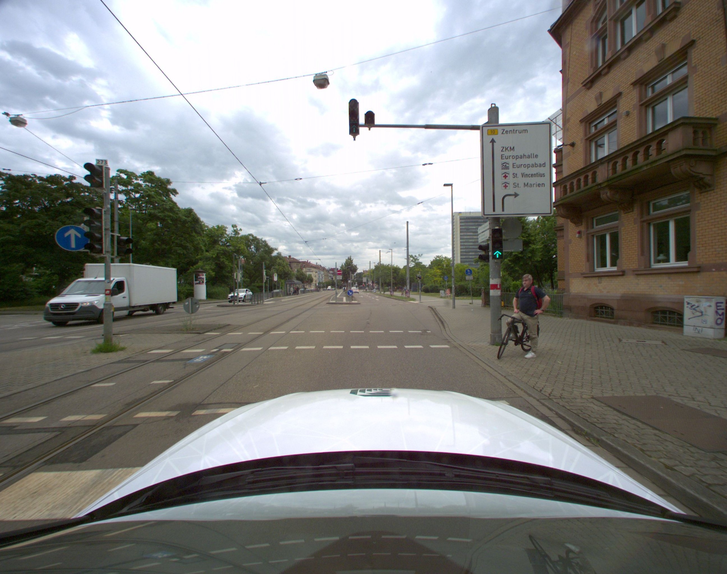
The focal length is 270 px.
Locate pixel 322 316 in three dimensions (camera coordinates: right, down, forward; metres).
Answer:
(-2.57, 1.70, 15.19)

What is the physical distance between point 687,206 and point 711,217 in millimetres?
660

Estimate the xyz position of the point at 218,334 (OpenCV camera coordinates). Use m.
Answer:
(-5.14, 1.68, 9.35)

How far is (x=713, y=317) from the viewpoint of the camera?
6784 mm

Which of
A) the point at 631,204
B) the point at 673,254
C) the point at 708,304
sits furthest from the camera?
the point at 631,204

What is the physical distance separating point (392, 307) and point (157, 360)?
62.0 feet

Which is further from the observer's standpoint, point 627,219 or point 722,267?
point 627,219

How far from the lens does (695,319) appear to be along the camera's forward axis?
7.07m

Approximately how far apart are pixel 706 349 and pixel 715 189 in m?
4.36

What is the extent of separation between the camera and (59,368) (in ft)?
17.5

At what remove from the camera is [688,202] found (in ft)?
24.7

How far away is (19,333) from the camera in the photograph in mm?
10239

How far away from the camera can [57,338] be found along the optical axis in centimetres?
900

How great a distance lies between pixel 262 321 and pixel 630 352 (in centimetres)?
1264

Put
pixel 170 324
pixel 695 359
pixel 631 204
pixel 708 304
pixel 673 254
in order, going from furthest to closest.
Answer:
pixel 170 324 > pixel 631 204 > pixel 673 254 > pixel 708 304 > pixel 695 359

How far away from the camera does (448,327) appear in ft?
34.6

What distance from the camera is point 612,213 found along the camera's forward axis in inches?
393

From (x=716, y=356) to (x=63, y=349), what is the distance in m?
14.7

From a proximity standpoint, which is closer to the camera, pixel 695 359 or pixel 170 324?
pixel 695 359

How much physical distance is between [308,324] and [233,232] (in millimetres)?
40697

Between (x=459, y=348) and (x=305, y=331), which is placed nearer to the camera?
(x=459, y=348)

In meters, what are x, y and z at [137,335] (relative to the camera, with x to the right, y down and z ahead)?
(-7.51, 1.61, 8.84)

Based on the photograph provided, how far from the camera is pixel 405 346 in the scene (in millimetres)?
7202
